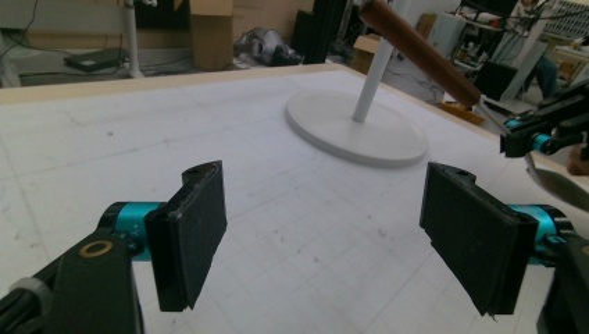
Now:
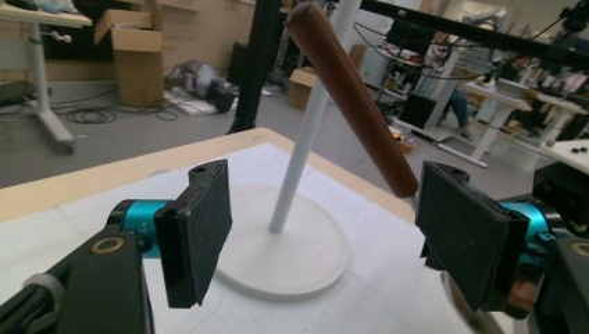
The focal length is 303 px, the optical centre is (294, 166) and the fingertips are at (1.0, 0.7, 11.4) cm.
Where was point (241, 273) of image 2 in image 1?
[329, 139]
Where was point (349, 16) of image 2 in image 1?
out of view
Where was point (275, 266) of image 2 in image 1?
[361, 140]
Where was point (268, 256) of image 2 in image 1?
[354, 134]
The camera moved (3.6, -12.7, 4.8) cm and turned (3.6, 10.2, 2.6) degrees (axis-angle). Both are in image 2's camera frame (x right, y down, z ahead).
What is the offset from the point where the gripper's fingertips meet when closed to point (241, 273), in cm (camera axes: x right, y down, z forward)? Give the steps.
Same point in image 1: (329, 139)
Lens distortion: small
Without the rotation = (329, 139) rotated by (-3.6, -10.2, -2.6) degrees = (274, 158)
Shift in y = 158 - 273 = -115 px
Pixels from centre = 158 - 166 = -8 px
Depth = (focal length * move down - pixels from centre * move ahead) / shift = (303 * (-12.7) - (-8) * 4.8) / (-115) = (-3848.1 - (-38.4)) / (-115) = -3809.7 / (-115) = 33.1 cm
Right of the camera = (x - centre x) * depth / focal length = (241 - 294) * 33.1 / 303 = -5.8 cm
Down from the camera = (y - centre y) * depth / focal length = (273 - 166) * 33.1 / 303 = 11.7 cm
From the fingertips = (right, down, depth) - fingertips = (-5.8, 11.7, 33.1) - (1.0, 0.7, 11.4) = (-6.8, 11.0, 21.7) cm
Is that point where the fingertips would close? no
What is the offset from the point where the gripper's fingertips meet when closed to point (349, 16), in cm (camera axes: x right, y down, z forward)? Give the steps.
Same point in image 1: out of view, so can't triangulate
Depth ≈ 27.7 cm
Right of the camera ≈ 5.0 cm
Down from the camera ≈ -13.9 cm
From the fingertips = (right, down, depth) - fingertips = (5.0, -13.9, 27.7) - (1.0, 0.7, 11.4) = (4.0, -14.6, 16.3) cm
Is that point where the fingertips would close? no
